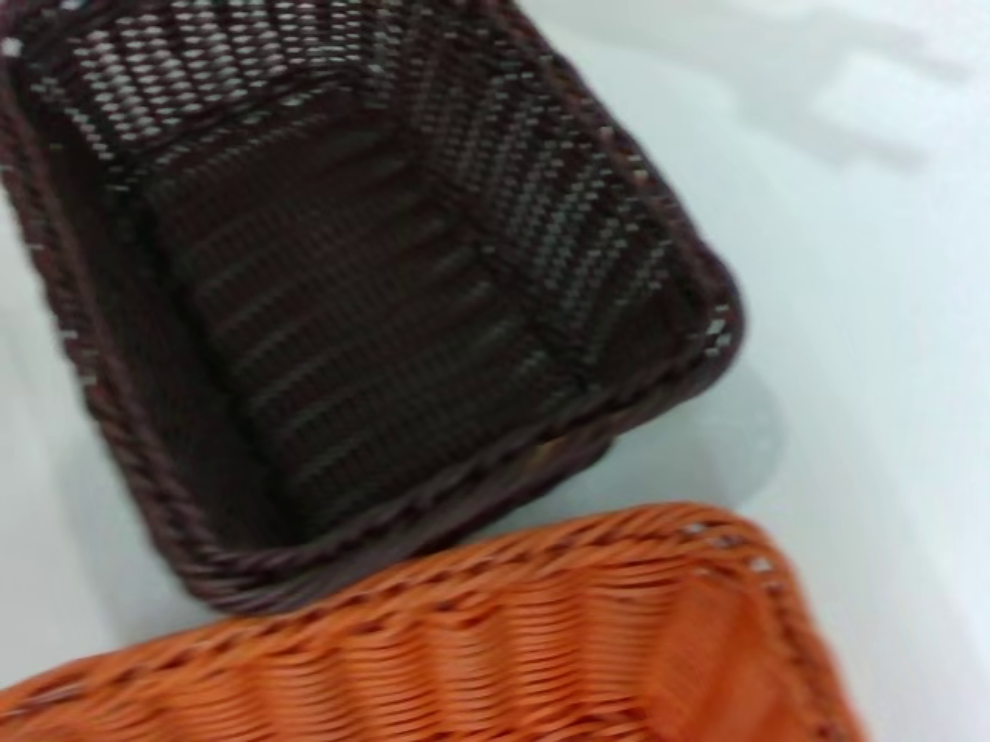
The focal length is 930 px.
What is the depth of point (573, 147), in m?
0.37
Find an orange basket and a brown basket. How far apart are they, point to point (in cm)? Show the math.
Orange basket: pixel (655, 625), depth ≈ 29.0 cm
Brown basket: pixel (373, 282), depth ≈ 40.8 cm
Gap across the image ≈ 15.7 cm
Depth gap = 40.8 - 29.0 = 11.8 cm
Straight-line distance = √(gap across the image² + depth gap²) = √(15.7² + 11.8²) = 19.6 cm
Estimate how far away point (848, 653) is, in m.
0.34
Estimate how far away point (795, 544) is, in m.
0.36
